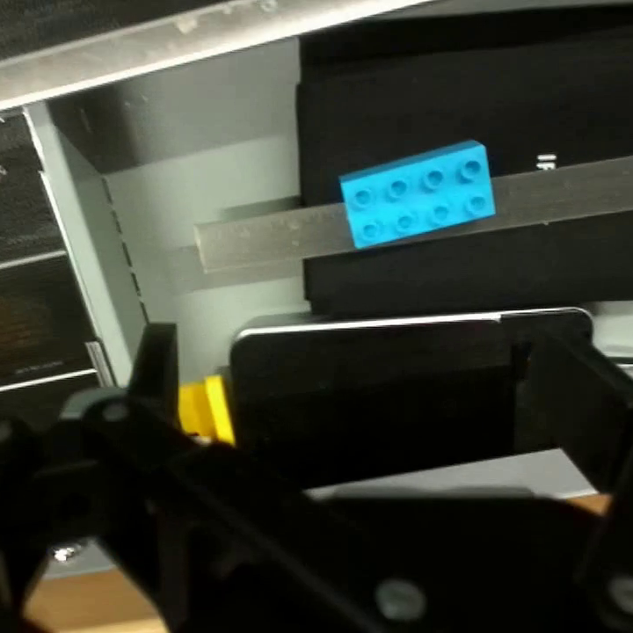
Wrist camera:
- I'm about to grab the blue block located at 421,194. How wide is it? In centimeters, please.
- 3.5 cm, roughly.
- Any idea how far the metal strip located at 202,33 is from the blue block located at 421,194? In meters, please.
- Looks like 0.121 m.
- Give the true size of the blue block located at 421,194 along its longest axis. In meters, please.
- Probably 0.065 m.
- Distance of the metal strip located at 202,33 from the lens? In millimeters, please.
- Looks like 262 mm.
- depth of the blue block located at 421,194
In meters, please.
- I'd say 0.298 m.
